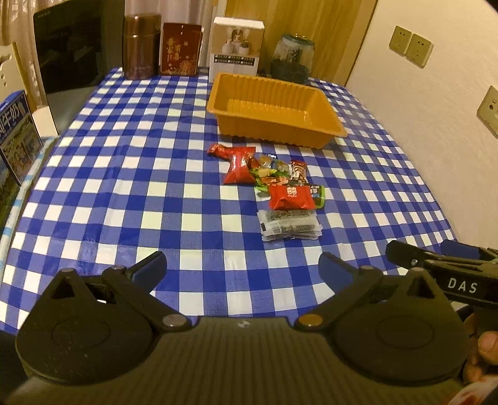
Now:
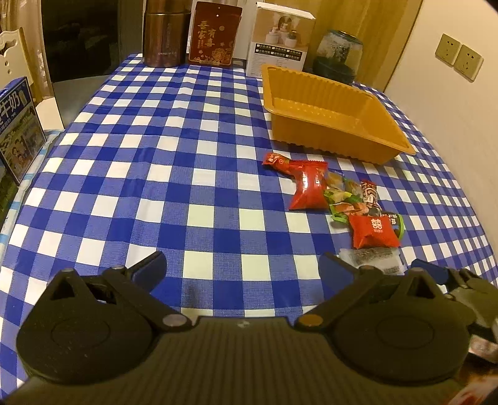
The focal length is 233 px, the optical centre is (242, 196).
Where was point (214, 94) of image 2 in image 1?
[178, 100]
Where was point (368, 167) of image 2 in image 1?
[304, 151]
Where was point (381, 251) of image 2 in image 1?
[296, 212]
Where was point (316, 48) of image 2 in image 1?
[272, 52]
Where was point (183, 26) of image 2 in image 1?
[154, 44]
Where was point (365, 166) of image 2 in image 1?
[301, 150]
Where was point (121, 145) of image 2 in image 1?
[105, 145]
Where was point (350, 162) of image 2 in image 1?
[287, 148]
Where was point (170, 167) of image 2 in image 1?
[138, 158]
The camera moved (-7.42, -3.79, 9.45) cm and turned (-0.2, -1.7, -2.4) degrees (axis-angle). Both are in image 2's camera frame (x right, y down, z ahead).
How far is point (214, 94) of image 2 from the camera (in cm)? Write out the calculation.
Match in image 1: (178, 100)
Lens distortion: too large to triangulate
Depth by eye ≈ 42.4 cm
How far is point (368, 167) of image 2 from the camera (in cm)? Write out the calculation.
Match in image 1: (304, 151)
Lens distortion: too large to triangulate
Depth by eye ≈ 35.9 cm
